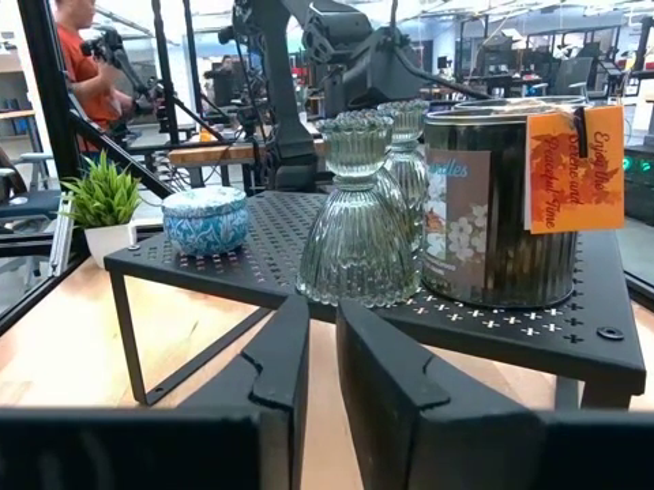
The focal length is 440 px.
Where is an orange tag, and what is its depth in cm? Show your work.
Location: (575, 189)
Endpoints: (574, 127), (574, 230)
Apparent span = 230 - 127 = 103 px
Physical span ≈ 4.3 cm
Distance from the camera = focal length · physical span / apparent span = 440 · 4.3 / 103 = 18.4 cm
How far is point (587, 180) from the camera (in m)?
0.181
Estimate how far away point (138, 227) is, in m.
0.697
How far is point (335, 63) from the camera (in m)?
0.515
